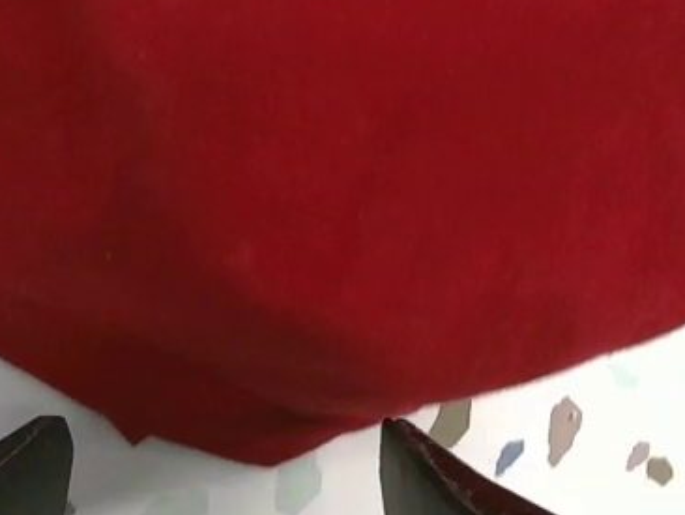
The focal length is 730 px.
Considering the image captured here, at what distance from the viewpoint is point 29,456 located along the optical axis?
4.50 inches

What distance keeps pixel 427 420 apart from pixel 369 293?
0.043 m

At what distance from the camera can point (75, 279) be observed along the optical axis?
0.465ft

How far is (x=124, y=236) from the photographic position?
14.4 centimetres

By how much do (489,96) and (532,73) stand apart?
13mm

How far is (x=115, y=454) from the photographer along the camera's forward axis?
0.512 feet

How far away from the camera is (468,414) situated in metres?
0.197

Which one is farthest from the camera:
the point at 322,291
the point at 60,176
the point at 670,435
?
the point at 670,435

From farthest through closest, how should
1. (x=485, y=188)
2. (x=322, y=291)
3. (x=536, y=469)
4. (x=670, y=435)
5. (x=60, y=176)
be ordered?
(x=670, y=435), (x=536, y=469), (x=485, y=188), (x=322, y=291), (x=60, y=176)

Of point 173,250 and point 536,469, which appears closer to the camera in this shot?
point 173,250

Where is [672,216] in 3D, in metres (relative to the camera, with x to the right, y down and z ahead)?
(0.089, -0.011, 0.209)

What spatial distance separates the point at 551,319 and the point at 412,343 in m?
0.044

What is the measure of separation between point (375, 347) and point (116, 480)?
0.219 feet

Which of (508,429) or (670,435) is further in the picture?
(670,435)

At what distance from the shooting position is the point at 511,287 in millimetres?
190

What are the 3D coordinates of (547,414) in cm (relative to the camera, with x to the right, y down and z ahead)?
(5.7, 4.5, 21.0)

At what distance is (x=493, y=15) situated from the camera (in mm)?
177

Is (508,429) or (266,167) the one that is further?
(508,429)

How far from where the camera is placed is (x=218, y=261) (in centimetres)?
15.1

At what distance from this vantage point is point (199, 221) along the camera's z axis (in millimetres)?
149

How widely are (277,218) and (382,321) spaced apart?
0.036 metres

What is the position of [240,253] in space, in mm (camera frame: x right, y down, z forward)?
(-22, -1, 153)

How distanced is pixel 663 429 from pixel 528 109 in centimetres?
11.3
